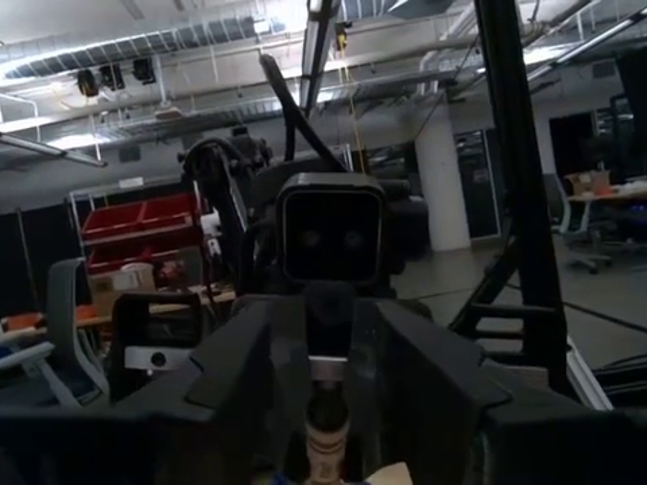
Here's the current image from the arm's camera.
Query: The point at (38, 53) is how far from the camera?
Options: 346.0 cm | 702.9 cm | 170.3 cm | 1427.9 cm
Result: 346.0 cm
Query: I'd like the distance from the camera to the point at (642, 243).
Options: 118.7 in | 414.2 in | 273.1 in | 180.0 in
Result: 180.0 in
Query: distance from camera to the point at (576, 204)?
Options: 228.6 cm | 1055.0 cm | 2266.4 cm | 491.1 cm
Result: 491.1 cm
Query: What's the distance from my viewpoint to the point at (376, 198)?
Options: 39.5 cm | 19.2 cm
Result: 19.2 cm
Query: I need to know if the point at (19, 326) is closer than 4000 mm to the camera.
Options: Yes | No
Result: Yes
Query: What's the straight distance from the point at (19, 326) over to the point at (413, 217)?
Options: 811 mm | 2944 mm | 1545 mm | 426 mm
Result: 2944 mm
